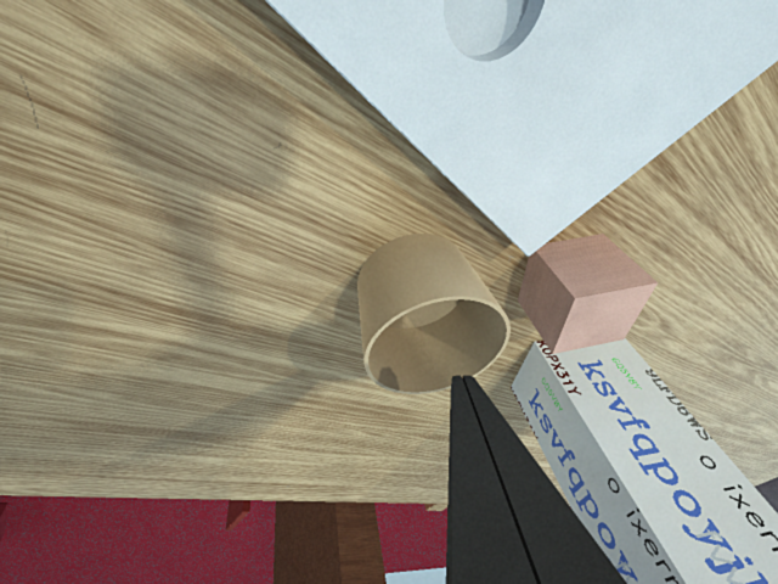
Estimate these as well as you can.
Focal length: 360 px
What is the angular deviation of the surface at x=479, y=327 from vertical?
around 4 deg
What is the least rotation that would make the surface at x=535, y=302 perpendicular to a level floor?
around 0 deg
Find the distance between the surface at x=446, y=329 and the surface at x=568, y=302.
around 5cm
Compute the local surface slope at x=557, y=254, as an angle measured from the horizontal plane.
around 90 deg
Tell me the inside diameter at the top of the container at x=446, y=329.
around 5cm
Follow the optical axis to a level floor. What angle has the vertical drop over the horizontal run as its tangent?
around 46 deg
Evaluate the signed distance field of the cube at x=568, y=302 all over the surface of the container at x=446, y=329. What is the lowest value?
around 3cm
